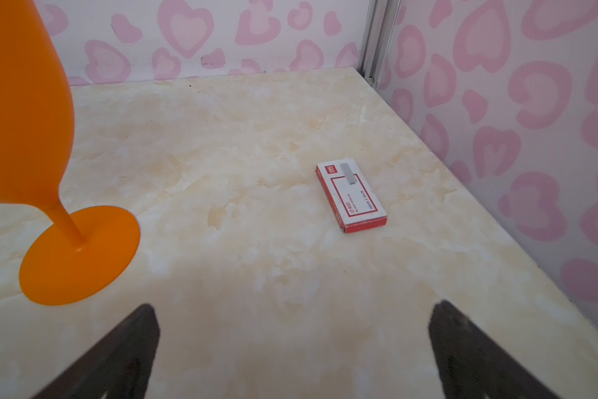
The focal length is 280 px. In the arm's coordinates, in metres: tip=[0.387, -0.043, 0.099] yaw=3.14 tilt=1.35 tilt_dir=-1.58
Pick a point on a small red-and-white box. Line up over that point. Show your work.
Small red-and-white box: pixel (356, 206)
Going straight down, the gripper lands at: (285, 397)
Offset right in the picture: about 0.057 m
Offset up in the picture: about 0.120 m
Picture right, in the arm's axes = (cos(yaw), sin(yaw)) = (cos(3.14), sin(3.14)) = (-1.000, 0.002)
Picture up, in the arm's axes = (-sin(yaw), cos(yaw)) = (-0.002, -1.000)
Move = offset right * picture right + offset up * picture up = 0.057 * (-1.000, 0.002) + 0.120 * (-0.002, -1.000) = (-0.057, -0.120) m
Goal = tip + move = (0.387, -0.043) + (-0.057, -0.120) = (0.330, -0.163) m
Length of the move = sqrt((-0.057)^2 + (-0.120)^2) = 0.133 m
Already lined up (within 0.02 m)? 0.133 >= 0.02, so no
